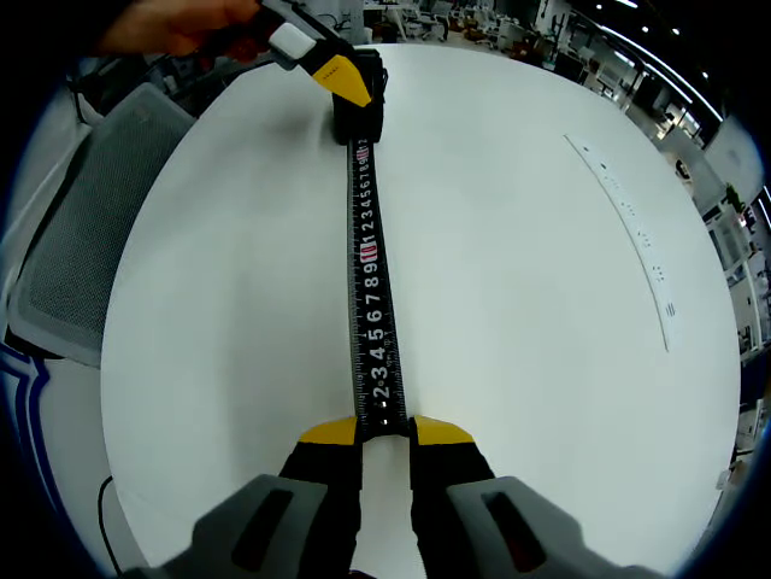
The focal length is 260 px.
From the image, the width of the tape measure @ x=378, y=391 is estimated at 22 millimetres.
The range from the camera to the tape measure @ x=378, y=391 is 115 millimetres.
